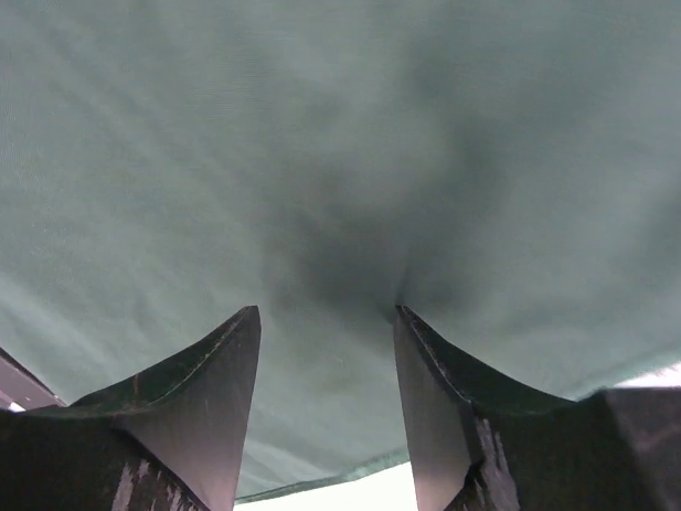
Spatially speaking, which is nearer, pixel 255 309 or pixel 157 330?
pixel 255 309

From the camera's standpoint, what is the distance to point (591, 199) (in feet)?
0.362

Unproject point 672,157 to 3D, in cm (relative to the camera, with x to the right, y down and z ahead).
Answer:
(7.8, -2.3, 10.0)

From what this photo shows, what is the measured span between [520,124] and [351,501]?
0.767 feet

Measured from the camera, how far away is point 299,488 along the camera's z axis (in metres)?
0.258

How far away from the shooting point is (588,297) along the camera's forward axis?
128mm

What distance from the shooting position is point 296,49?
0.106 meters

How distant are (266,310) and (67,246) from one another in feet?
0.279

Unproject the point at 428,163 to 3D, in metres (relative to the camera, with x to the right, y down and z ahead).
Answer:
(0.024, -0.024, 0.116)

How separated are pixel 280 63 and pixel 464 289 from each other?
8.5 centimetres

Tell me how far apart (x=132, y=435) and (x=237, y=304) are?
0.110m

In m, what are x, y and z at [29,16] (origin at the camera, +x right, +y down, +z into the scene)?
(-0.085, -0.065, 0.118)

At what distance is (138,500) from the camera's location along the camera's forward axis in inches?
2.57

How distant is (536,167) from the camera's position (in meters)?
0.109

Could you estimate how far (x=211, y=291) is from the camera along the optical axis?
0.169 metres

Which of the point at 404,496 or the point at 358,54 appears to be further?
the point at 404,496

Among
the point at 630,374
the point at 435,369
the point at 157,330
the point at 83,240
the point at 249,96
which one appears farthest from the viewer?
the point at 157,330

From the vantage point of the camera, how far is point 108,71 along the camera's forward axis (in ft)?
0.400

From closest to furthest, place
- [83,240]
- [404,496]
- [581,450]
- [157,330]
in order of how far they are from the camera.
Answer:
[581,450]
[83,240]
[157,330]
[404,496]

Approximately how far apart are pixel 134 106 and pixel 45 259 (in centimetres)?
9.6

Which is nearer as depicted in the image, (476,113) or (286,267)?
(476,113)

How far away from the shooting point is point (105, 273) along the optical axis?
0.178 metres
